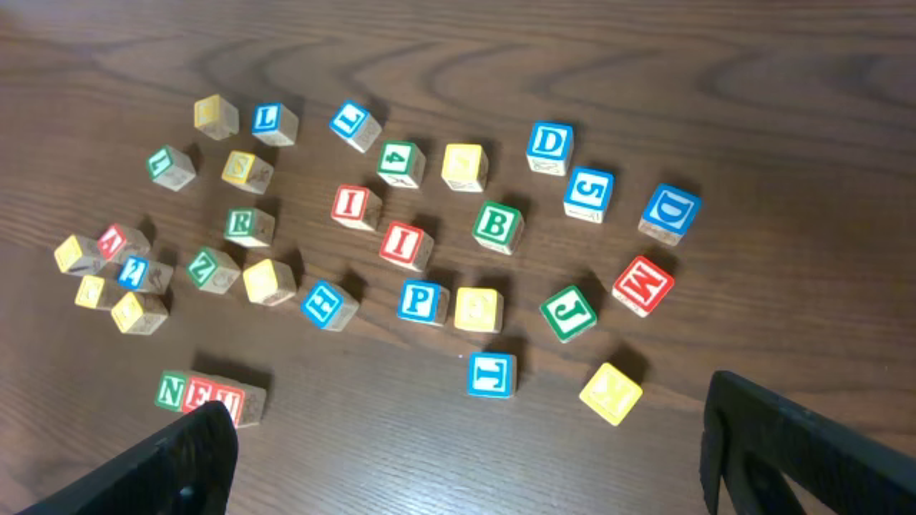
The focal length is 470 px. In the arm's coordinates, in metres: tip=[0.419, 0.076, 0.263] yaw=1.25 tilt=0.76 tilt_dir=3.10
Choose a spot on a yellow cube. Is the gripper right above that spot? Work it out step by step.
Yellow cube: at (611, 394)
Spot straight below the gripper: (548, 406)
Offset right in the picture ≈ 0.045 m
Offset up in the picture ≈ 0.008 m
Picture right, in the arm's axes = (cos(yaw), sin(yaw)) = (cos(1.25), sin(1.25)) = (0.315, 0.949)
Picture up, in the arm's axes = (-sin(yaw), cos(yaw)) = (-0.949, 0.315)
Move = offset right · picture right + offset up · picture up = 0.045 · (0.315, 0.949) + 0.008 · (-0.949, 0.315) = (0.007, 0.045) m
New position = tip + move = (0.419, 0.076) + (0.007, 0.045) = (0.426, 0.121) m
Length of the move = √(0.007² + 0.045²) = 0.046 m
Lined up (within 0.02 m)? 0.046 ≥ 0.02, so no
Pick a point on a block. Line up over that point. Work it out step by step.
Block: at (673, 208)
Spot straight below the gripper: (548, 406)
Offset right in the picture ≈ 0.096 m
Offset up in the picture ≈ 0.133 m
Picture right, in the arm's axes = (cos(yaw), sin(yaw)) = (cos(1.25), sin(1.25)) = (0.315, 0.949)
Picture up, in the arm's axes = (-sin(yaw), cos(yaw)) = (-0.949, 0.315)
Move = offset right · picture right + offset up · picture up = 0.096 · (0.315, 0.949) + 0.133 · (-0.949, 0.315) = (-0.096, 0.133) m
New position = tip + move = (0.419, 0.076) + (-0.096, 0.133) = (0.323, 0.209) m
Length of the move = √((-0.096)² + 0.133²) = 0.164 m
Already lined up (within 0.02 m)? 0.164 ≥ 0.02, so no
